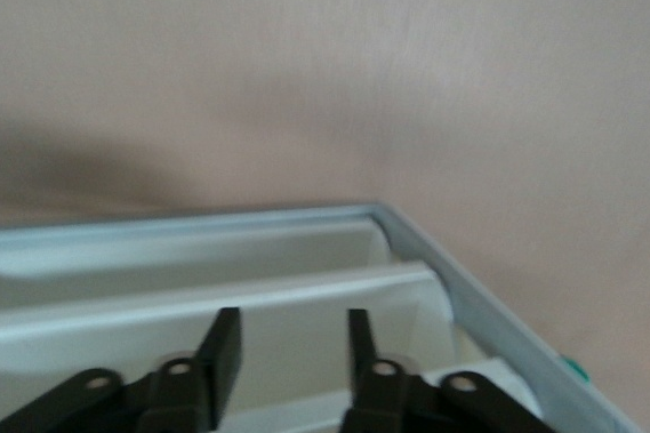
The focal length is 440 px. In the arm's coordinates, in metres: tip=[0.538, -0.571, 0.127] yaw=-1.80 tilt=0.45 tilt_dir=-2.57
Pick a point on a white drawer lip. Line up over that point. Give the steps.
White drawer lip: at (238, 297)
Going straight down, the gripper lands at: (236, 208)
Offset right in the picture ≈ -0.013 m
Offset up in the picture ≈ -0.008 m
Picture right, in the arm's axes = (cos(yaw), sin(yaw)) = (cos(-1.80), sin(-1.80)) = (-0.227, -0.974)
Picture up, in the arm's axes = (-sin(yaw), cos(yaw)) = (0.974, -0.227)
Move = offset right × picture right + offset up × picture up = -0.013 × (-0.227, -0.974) + (-0.008) × (0.974, -0.227) = (-0.005, 0.014) m
New position = tip + move = (0.538, -0.571) + (-0.005, 0.014) = (0.533, -0.557) m
Length of the move = √((-0.005)² + 0.014²) = 0.015 m
Lined up to begin with (within 0.02 m)? 0.015 < 0.02, so yes
